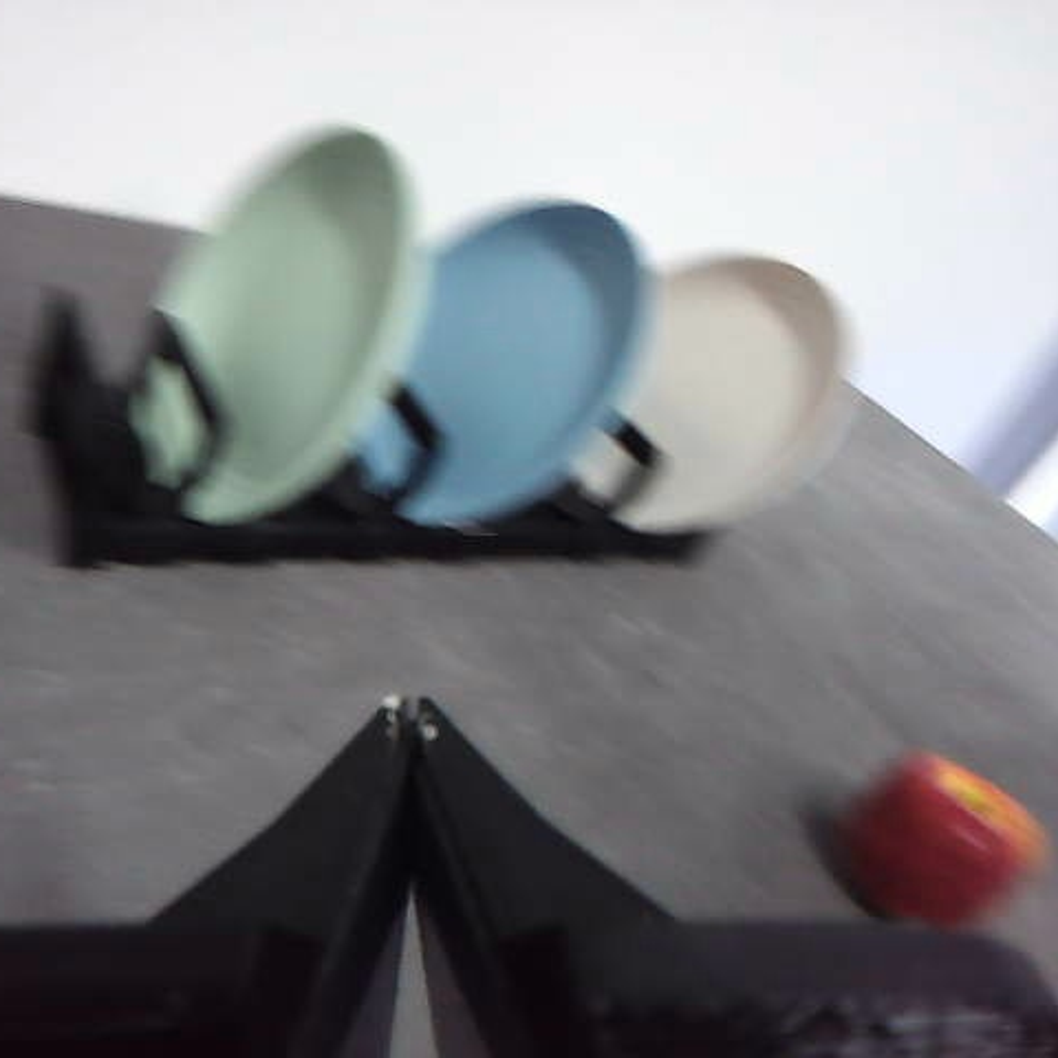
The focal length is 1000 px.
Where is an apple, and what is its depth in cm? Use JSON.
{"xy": [940, 834], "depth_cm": 41.7}
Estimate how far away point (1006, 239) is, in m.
1.25
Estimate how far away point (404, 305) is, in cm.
40.2
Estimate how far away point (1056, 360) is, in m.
1.53
